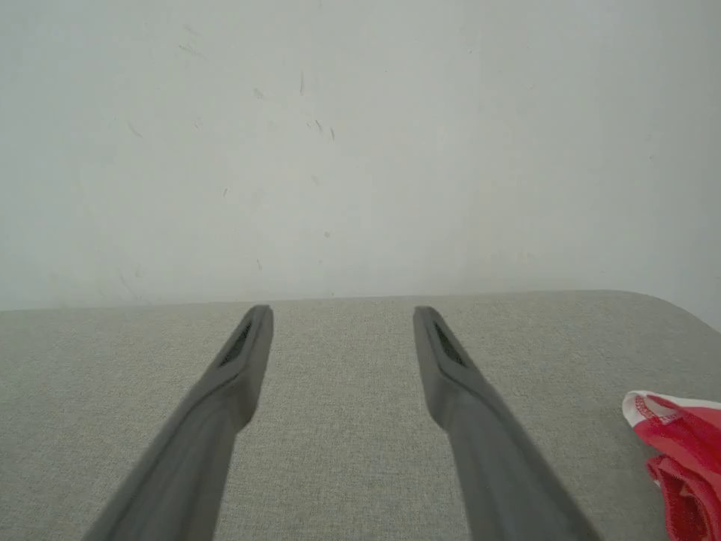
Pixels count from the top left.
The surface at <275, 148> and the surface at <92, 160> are 291 millimeters apart.
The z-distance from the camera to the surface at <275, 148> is 568 millimeters.
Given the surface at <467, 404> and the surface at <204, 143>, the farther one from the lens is the surface at <204, 143>.
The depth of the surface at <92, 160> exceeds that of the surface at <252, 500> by 360 millimeters.
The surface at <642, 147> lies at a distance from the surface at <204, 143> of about 647 millimeters.
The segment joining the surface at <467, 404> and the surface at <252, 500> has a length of 199 millimeters.
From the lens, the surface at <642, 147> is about 562 millimeters away.
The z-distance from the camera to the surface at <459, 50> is 527 millimeters.
